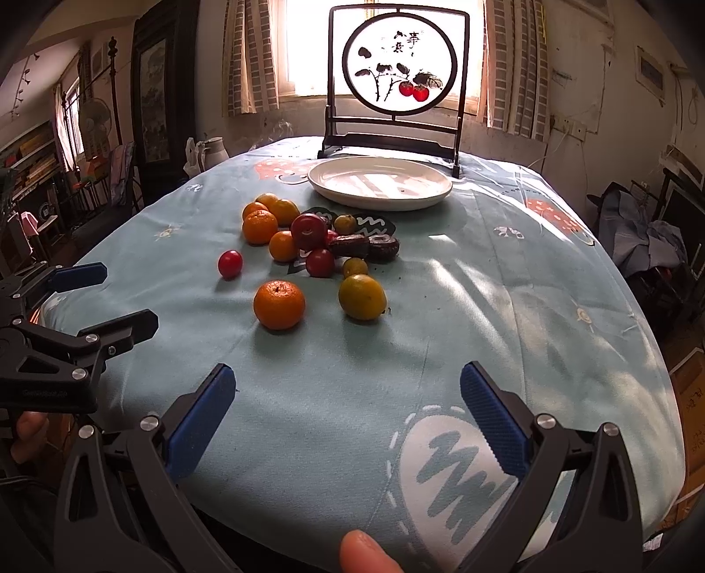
Work out which of the light blue patterned cloth and the dark framed round screen is closer to the camera.
light blue patterned cloth
Quick check: width of the big red apple in mm?
37
Would the orange go between two walls 90 mm apart? Reply YES or NO.
YES
which of the orange and the small red fruit does the camera see from farther away
small red fruit
how wide the yellow-green citrus is in mm?
40
